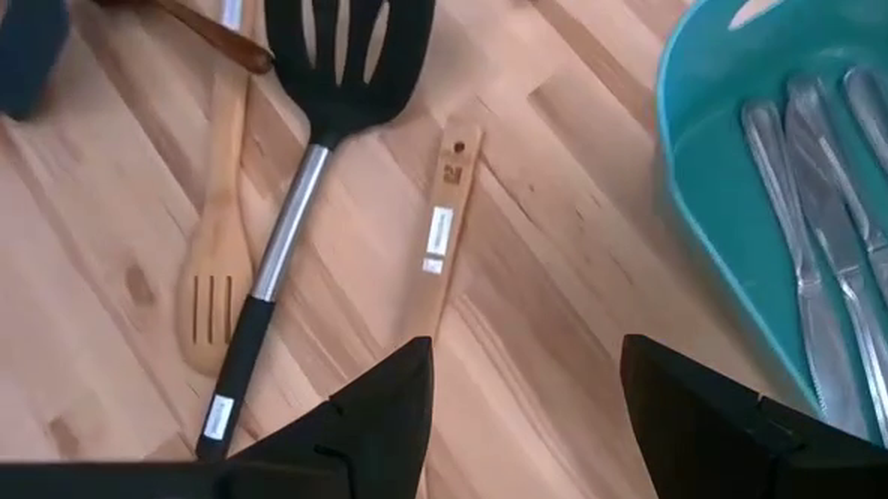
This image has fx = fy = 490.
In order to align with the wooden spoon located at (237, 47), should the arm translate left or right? Left.
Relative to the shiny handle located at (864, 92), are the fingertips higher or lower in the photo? Lower.
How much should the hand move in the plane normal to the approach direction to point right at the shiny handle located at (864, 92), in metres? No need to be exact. 0.21 metres right, 0.06 metres up.
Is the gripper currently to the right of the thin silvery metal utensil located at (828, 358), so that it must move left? No.
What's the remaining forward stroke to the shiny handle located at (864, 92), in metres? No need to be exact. 0.20 metres.
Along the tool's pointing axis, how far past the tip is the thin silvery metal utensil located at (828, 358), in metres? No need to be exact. 0.14 metres.
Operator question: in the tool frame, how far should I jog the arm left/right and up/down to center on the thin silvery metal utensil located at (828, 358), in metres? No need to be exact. 0.18 metres right, 0.08 metres down.
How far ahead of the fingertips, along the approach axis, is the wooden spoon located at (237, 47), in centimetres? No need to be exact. 26 centimetres.
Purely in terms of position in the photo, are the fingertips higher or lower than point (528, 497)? Higher.
